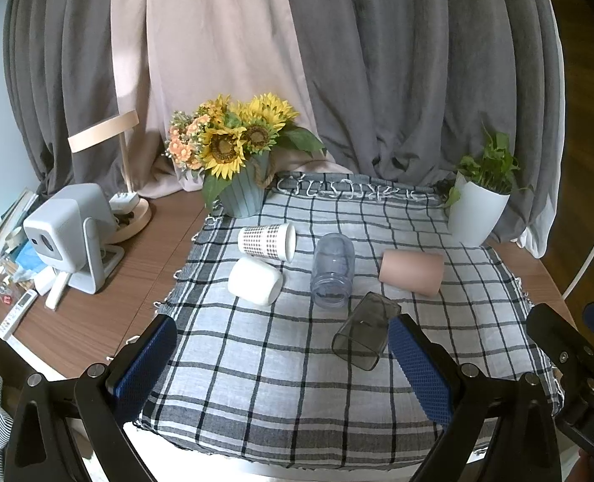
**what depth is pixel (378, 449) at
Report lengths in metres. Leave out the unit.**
0.220

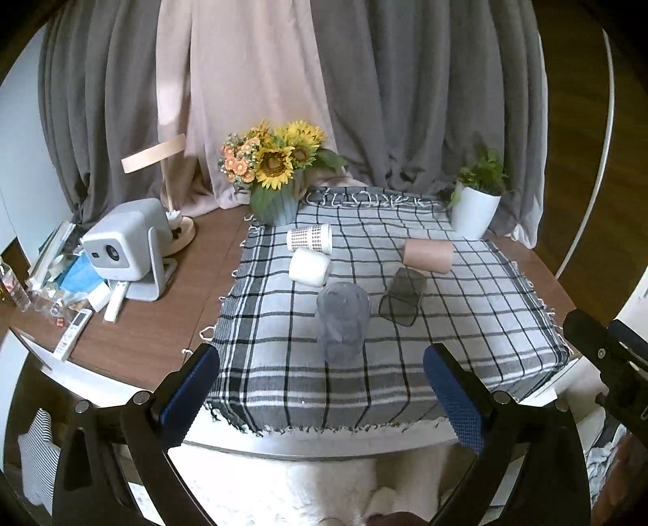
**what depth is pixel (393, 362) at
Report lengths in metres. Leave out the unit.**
0.356

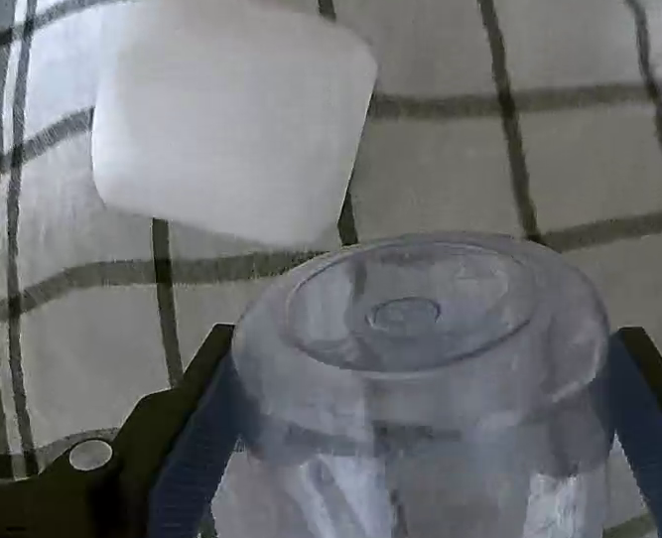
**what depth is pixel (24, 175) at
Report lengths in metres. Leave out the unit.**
0.198

